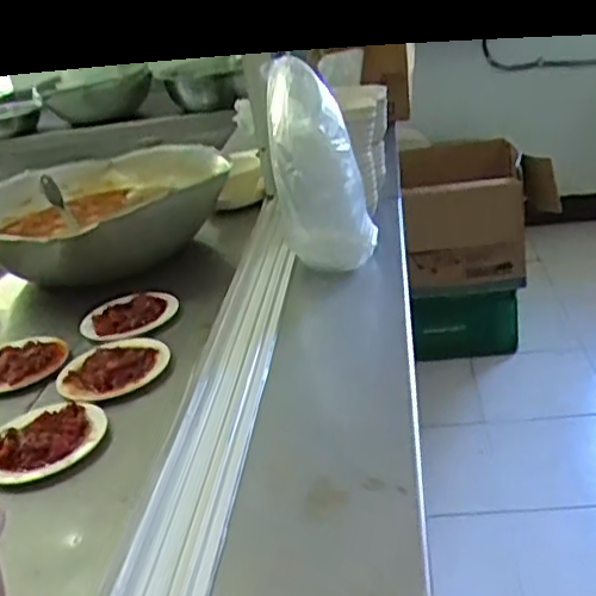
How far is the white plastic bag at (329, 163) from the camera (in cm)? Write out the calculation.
Opposite edges: (278, 57), (343, 272)
True span ≈ 33.6 cm
Span in pixels = sqrt((343 - 278)^2 + (272 - 57)^2) = 225 px
Focal length ≈ 740 px
Distance from the camera = focal length * true span / span in pixels = 740 * 33.6 / 225 = 110.5 cm
